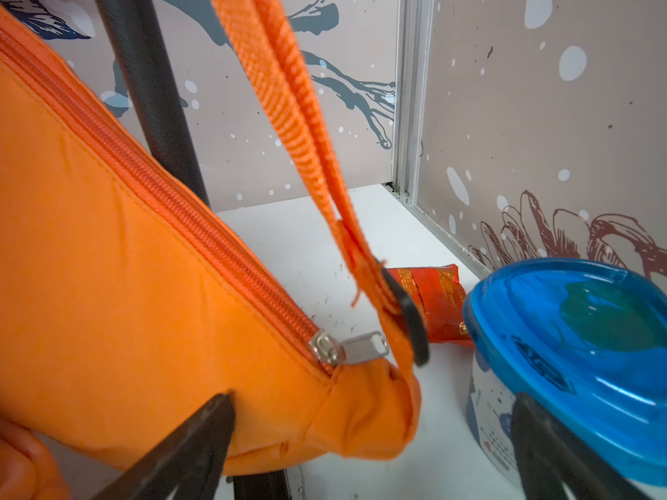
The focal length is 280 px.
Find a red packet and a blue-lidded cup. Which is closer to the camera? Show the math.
Red packet: pixel (432, 287), depth ≈ 26.8 cm
Blue-lidded cup: pixel (582, 337), depth ≈ 14.3 cm
Depths: 14.3 < 26.8
Answer: blue-lidded cup
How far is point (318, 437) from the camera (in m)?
0.084
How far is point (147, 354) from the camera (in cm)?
11.4
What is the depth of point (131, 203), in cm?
10.7
